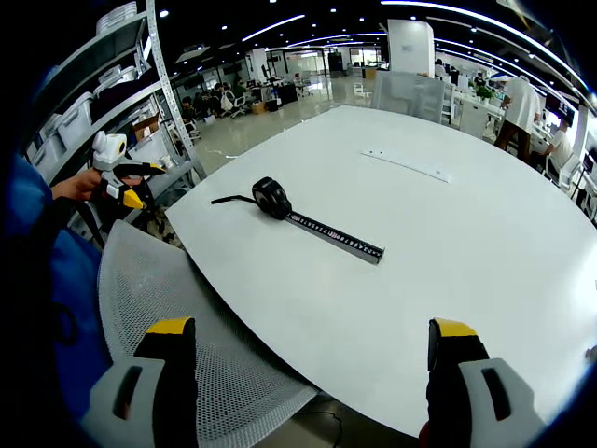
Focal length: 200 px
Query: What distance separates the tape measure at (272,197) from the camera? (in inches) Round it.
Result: 16 inches.
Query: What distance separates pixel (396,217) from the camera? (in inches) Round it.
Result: 16 inches.
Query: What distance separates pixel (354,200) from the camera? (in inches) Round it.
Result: 18 inches.
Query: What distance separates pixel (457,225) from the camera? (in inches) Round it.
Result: 14 inches.
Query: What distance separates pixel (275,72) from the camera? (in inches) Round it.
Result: 182 inches.
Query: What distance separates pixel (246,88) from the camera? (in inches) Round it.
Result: 171 inches.
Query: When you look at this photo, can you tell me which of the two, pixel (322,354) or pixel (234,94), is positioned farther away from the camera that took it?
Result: Pixel (234,94).
